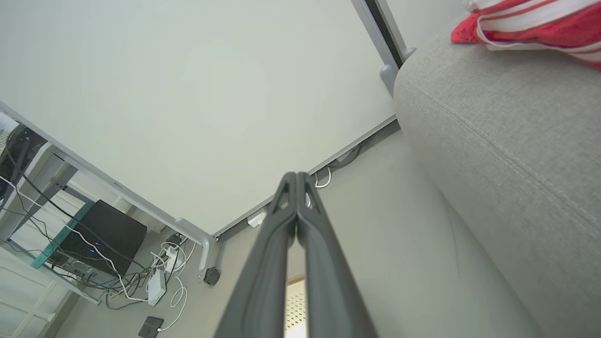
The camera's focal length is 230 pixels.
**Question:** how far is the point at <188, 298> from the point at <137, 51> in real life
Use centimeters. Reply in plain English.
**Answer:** It's about 96.0 cm.

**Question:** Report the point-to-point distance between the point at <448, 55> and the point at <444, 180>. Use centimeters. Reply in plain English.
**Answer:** Straight line: 18.5 cm.

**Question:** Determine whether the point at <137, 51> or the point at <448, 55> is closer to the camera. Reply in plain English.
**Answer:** Pretty sure it's the point at <448, 55>.

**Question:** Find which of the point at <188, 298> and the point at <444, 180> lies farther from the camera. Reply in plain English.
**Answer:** The point at <188, 298> is further.

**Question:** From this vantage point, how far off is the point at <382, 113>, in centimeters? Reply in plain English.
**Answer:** It's 77.3 cm away.

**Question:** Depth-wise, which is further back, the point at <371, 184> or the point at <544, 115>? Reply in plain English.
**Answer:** Farther: the point at <371, 184>

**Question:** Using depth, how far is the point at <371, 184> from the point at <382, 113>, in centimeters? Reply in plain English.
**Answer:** Estimated: 24.3 cm.

